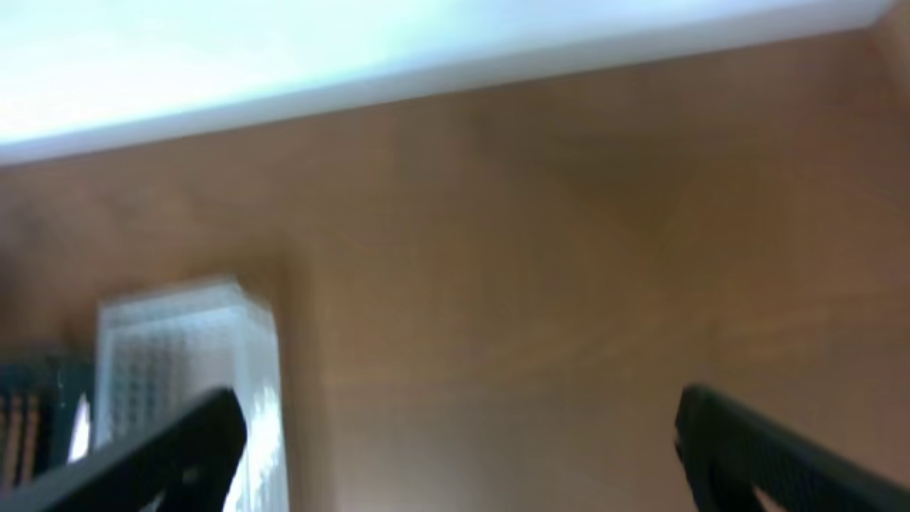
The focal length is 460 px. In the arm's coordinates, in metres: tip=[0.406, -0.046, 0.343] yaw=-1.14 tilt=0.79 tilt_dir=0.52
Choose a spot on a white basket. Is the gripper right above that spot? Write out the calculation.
White basket: pixel (188, 340)
Going straight down, the gripper lands at: (486, 426)
Offset right in the image ≈ -0.282 m
Offset up in the image ≈ 0.074 m
Image right, in the arm's axes = (cos(yaw), sin(yaw)) = (cos(-1.14), sin(-1.14)) = (0.418, -0.909)
Image up, in the arm's axes = (-sin(yaw), cos(yaw)) = (0.909, 0.418)
Move = offset right * image right + offset up * image up = -0.282 * (0.418, -0.909) + 0.074 * (0.909, 0.418) = (-0.051, 0.287) m
Goal = tip + move = (0.406, -0.046) + (-0.051, 0.287) = (0.355, 0.241) m
Distance to move = sqrt((-0.051)^2 + 0.287^2) = 0.291 m
Lined up (within 0.02 m)? 0.291 >= 0.02, so no
